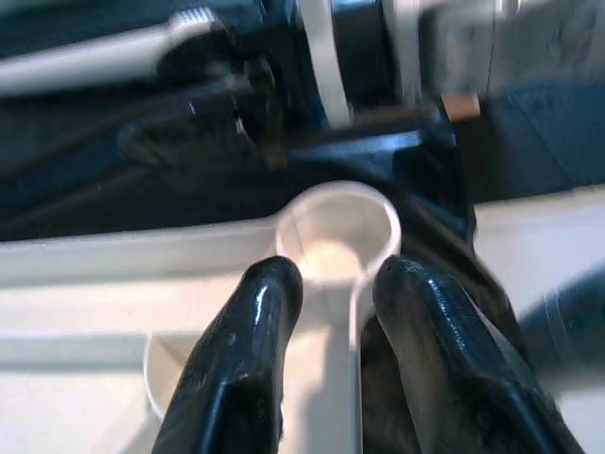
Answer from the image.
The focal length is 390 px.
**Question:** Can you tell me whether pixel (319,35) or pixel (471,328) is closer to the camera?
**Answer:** pixel (471,328)

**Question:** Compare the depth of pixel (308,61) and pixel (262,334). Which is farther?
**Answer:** pixel (308,61)

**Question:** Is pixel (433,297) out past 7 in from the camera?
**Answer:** no

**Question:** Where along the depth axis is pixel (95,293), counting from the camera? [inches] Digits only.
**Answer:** 7.5

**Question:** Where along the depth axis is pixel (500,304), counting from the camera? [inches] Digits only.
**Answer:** 6.5

